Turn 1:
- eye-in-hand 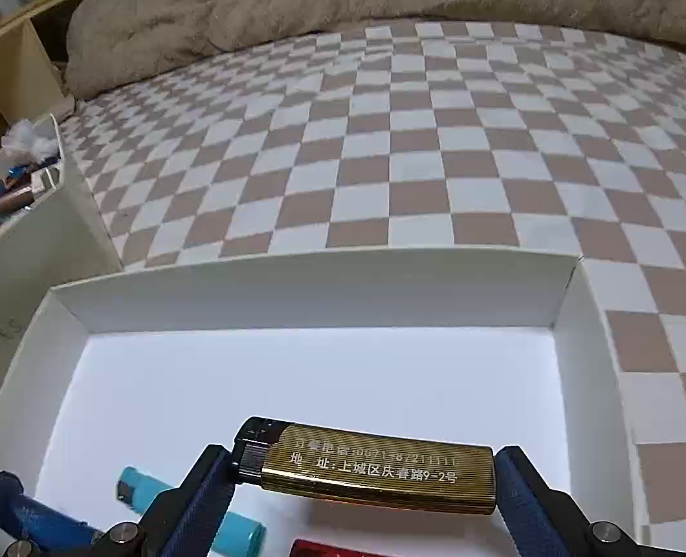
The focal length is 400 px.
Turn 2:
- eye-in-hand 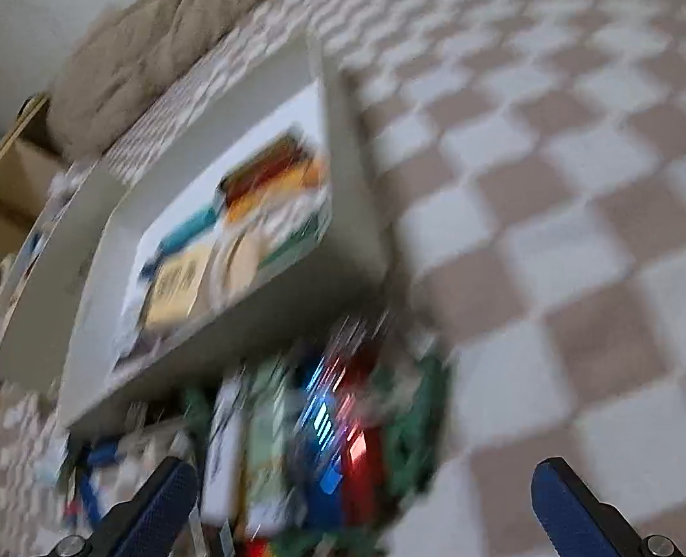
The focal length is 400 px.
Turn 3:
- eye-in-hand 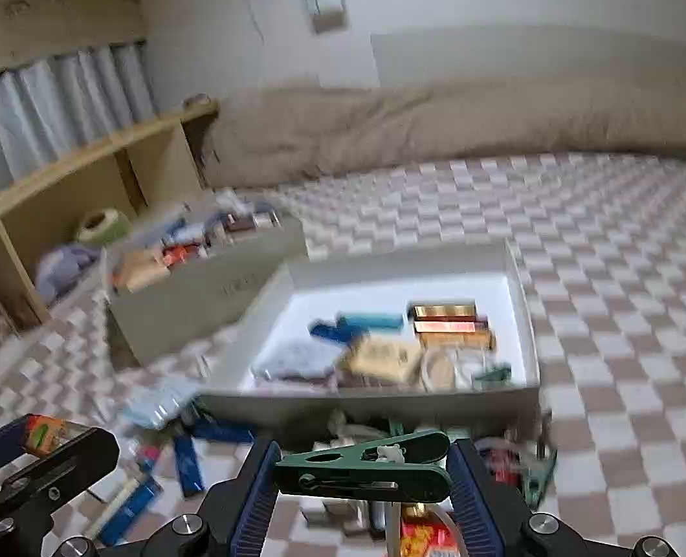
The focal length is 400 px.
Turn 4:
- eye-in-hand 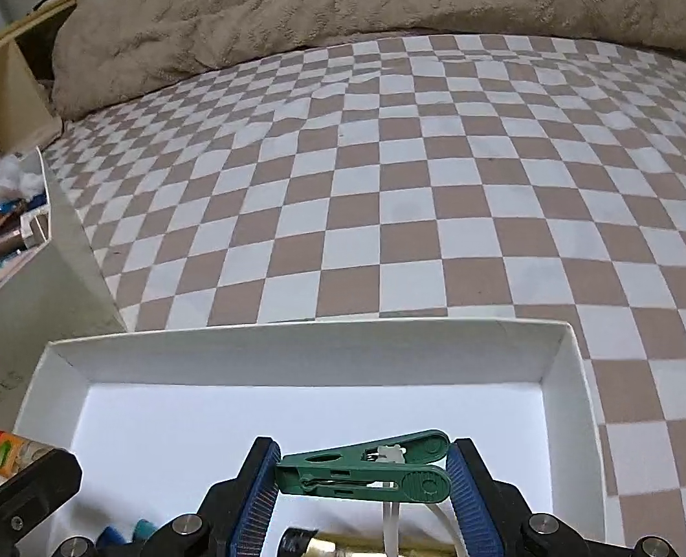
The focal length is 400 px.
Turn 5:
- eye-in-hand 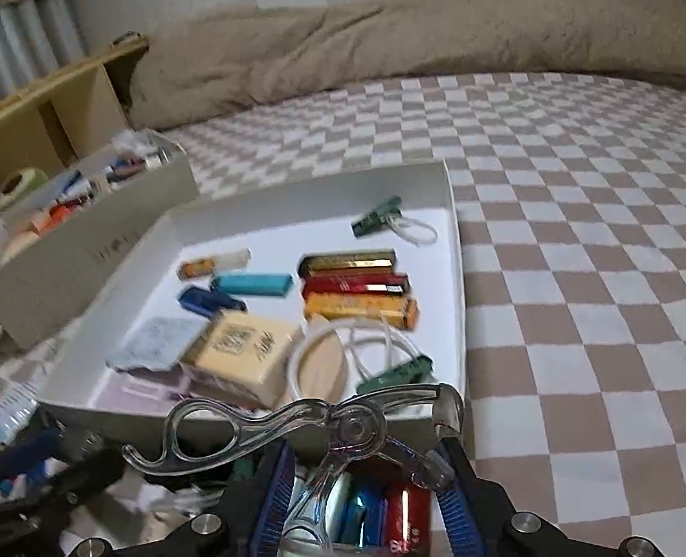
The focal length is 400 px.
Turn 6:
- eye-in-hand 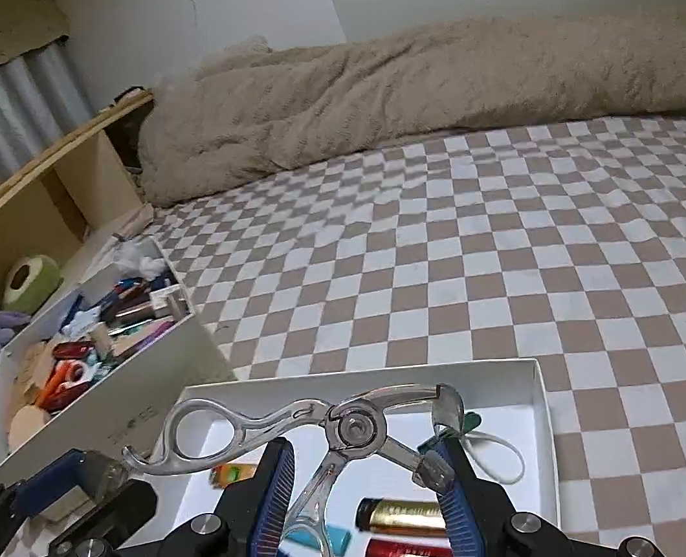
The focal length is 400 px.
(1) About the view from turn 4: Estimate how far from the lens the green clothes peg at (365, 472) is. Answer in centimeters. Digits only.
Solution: 10.0
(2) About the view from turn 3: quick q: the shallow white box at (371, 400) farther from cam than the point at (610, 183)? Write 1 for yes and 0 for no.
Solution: 0
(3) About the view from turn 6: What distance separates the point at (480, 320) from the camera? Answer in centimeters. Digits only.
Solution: 35.2
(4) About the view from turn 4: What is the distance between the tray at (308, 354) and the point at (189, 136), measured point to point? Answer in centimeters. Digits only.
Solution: 40.3
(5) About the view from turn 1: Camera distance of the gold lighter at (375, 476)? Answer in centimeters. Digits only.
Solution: 10.1
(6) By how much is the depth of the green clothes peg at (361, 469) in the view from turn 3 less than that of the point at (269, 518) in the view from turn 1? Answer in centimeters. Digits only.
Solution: 4.5
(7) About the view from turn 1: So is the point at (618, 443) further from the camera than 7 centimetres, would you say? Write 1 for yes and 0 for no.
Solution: 1
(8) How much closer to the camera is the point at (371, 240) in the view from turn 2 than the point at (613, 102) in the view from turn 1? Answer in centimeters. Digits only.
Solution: 16.1
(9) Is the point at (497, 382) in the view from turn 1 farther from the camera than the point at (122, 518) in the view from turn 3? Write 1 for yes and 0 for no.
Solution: 0
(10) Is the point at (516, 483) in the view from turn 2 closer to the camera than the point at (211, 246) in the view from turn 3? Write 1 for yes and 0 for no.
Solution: 1
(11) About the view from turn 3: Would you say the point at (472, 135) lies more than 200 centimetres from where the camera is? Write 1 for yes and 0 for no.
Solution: 0
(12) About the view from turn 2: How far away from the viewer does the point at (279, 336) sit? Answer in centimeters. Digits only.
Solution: 17.5
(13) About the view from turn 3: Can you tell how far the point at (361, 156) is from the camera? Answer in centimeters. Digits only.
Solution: 108.6
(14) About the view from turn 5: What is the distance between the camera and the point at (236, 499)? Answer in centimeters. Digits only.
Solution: 8.1
